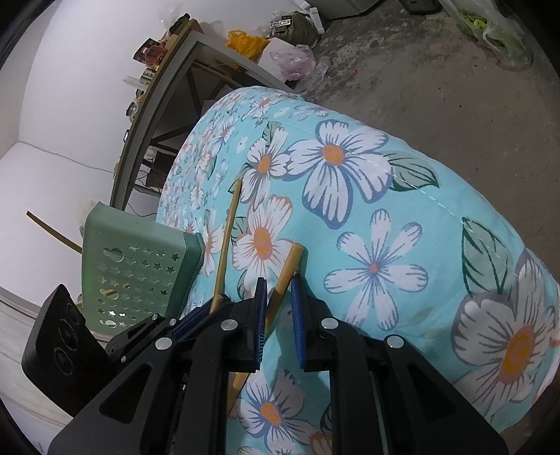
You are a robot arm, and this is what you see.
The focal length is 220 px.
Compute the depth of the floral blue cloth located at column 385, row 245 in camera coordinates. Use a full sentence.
Measured from the camera, the floral blue cloth located at column 385, row 245 is 80 mm away.
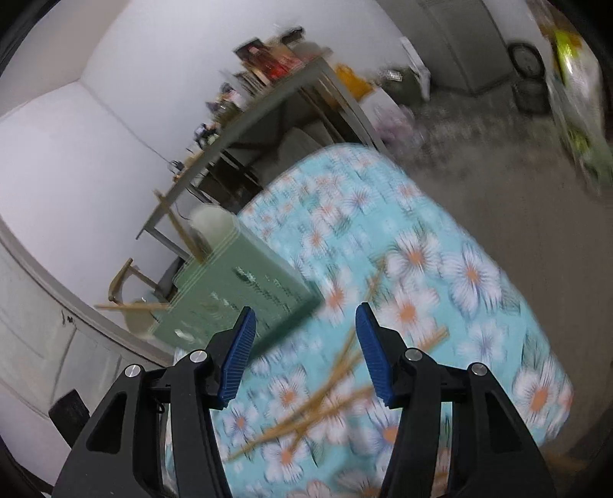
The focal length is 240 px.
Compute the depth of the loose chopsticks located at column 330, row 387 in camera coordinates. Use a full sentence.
Measured from the camera, the loose chopsticks located at column 330, row 387 is 205 mm away.
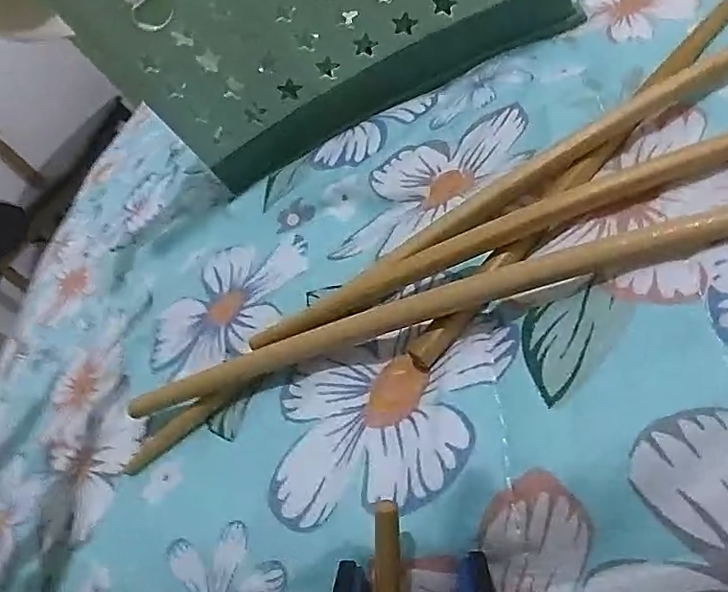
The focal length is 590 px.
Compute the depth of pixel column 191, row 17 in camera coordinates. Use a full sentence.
Measured from the camera, pixel column 191, row 17 is 218 mm away.
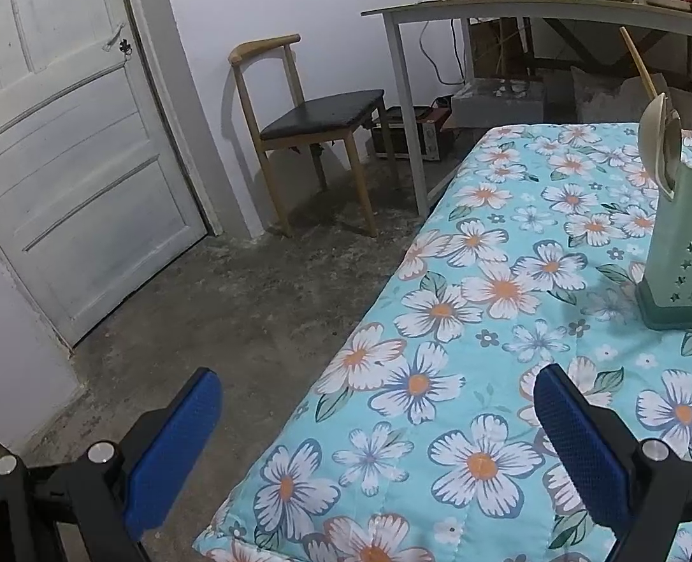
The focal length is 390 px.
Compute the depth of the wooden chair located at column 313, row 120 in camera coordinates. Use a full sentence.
Measured from the camera, the wooden chair located at column 313, row 120 is 1189 mm away.
